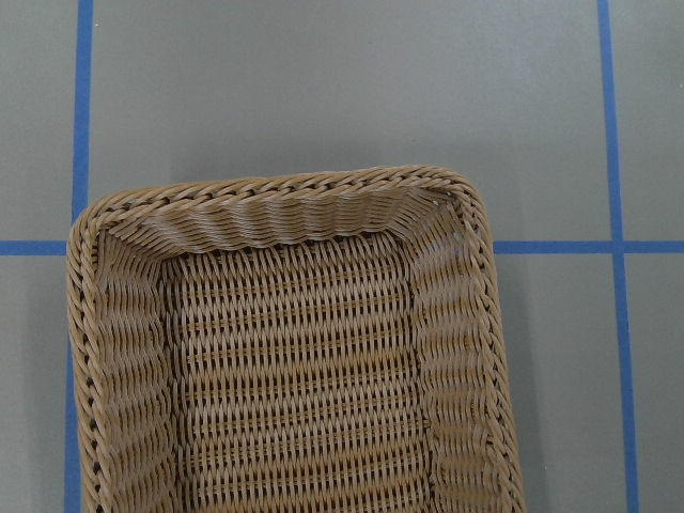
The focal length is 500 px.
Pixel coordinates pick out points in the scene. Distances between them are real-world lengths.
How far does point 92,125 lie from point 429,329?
0.907 ft

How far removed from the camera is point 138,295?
31.8cm

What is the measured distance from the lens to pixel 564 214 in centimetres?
39.0

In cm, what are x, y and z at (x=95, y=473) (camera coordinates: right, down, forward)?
(-13.5, 11.8, 27.1)

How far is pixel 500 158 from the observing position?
1.269 feet

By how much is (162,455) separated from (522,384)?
258 millimetres

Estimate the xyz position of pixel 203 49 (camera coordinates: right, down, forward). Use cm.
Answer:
(-10.2, -15.4, 36.5)

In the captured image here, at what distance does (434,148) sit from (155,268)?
22.1cm

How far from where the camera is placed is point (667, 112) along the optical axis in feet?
1.342

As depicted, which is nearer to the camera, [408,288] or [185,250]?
[185,250]

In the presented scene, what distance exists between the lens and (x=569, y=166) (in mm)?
394

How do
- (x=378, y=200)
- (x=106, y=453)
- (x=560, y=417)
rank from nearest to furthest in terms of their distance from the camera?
(x=106, y=453)
(x=378, y=200)
(x=560, y=417)

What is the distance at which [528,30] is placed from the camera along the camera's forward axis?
39.9cm

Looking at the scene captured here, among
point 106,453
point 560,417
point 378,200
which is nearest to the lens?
point 106,453

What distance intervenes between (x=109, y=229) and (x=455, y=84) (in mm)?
272

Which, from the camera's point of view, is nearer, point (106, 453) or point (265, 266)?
point (106, 453)

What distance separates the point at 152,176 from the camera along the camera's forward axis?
353 mm

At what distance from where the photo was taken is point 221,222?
31.1 centimetres

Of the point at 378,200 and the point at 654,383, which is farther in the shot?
the point at 654,383

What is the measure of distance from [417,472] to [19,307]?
0.292 m

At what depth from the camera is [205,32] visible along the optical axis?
1.202 feet

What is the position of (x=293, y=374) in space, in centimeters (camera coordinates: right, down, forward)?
(-3.3, 8.0, 34.0)

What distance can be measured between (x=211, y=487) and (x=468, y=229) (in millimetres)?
237
